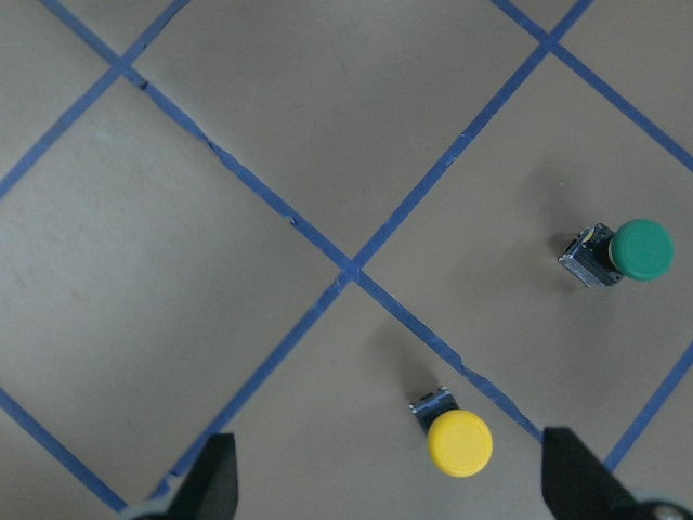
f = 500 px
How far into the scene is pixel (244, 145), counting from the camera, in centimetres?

~38.5 cm

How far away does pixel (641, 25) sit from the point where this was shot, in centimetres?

~39.9 cm

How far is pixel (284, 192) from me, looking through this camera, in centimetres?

~38.3 cm

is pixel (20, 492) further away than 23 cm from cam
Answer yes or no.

Yes

